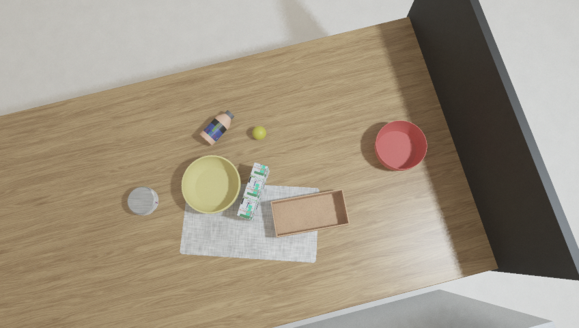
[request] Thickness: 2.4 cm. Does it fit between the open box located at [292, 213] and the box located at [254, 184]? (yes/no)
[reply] Yes.
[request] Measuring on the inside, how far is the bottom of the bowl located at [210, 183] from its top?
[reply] 4.9 cm.
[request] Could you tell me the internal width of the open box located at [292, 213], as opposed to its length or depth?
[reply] 9.7 cm.
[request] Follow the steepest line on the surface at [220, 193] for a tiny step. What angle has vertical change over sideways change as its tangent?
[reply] 0 degrees.
